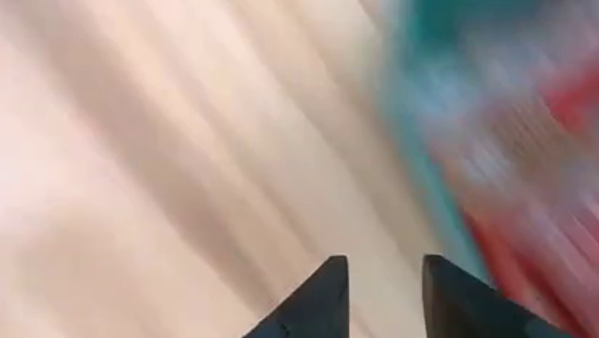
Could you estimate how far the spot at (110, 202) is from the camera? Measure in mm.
The depth is 219 millimetres.

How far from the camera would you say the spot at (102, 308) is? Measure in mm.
Maybe 221 millimetres.

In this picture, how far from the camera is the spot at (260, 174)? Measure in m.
0.225 metres or so.

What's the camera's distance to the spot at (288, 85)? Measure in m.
0.225 metres or so.

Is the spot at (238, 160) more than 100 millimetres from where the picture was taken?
Yes

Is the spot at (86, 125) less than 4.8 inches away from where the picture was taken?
No

